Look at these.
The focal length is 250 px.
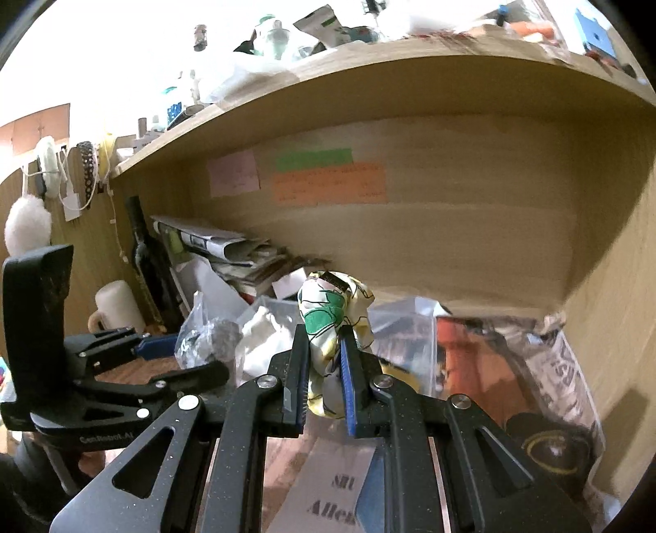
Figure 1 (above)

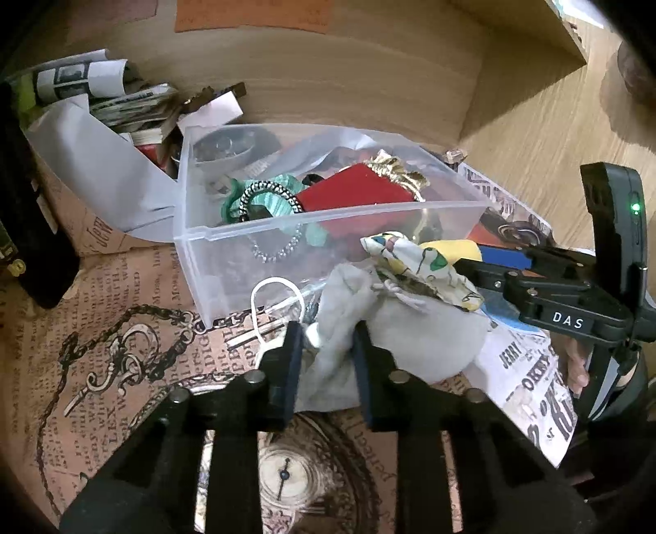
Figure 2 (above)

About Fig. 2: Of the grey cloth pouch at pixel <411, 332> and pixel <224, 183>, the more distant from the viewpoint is pixel <224, 183>.
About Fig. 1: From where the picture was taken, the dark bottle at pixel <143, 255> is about 34.8 cm away.
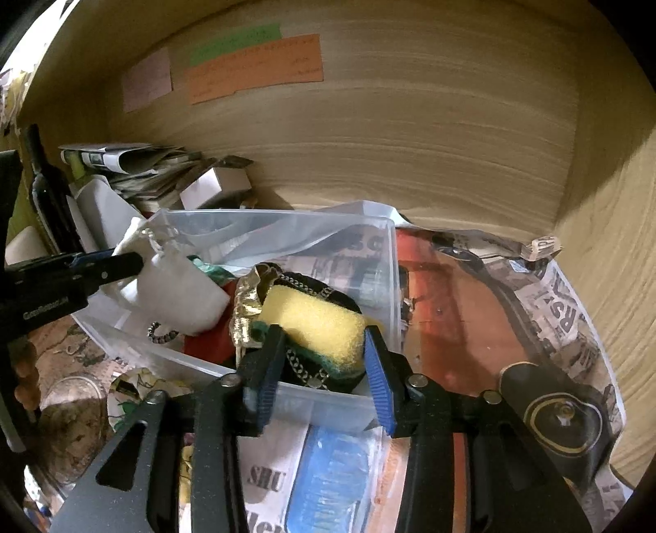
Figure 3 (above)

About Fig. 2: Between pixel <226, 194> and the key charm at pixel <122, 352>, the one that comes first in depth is the key charm at pixel <122, 352>.
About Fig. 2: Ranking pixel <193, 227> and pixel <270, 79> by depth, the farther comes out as pixel <270, 79>.
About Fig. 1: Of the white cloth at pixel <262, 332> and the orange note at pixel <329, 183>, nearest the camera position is the white cloth.
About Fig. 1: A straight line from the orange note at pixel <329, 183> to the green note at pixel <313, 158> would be 5.0 cm long.
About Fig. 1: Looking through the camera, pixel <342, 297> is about 11.9 cm away.
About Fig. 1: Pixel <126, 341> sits 15.1 cm from the camera.
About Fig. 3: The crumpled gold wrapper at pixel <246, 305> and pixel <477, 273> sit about 26.0 cm from each other.
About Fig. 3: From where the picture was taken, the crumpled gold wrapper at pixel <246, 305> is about 14.8 cm away.
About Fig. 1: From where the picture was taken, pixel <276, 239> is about 49.1 cm away.
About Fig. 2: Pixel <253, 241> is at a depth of 11.3 cm.
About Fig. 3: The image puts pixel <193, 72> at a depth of 24.1 cm.
